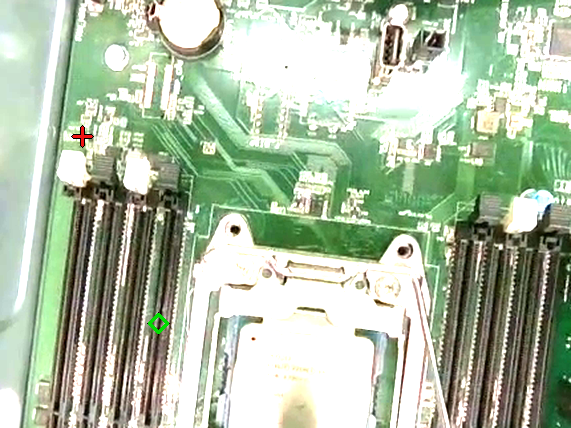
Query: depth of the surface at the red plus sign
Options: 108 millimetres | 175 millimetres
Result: 175 millimetres
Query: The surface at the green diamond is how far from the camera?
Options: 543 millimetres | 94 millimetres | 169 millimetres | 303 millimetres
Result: 169 millimetres
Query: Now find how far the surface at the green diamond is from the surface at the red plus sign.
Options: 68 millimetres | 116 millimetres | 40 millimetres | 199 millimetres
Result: 68 millimetres
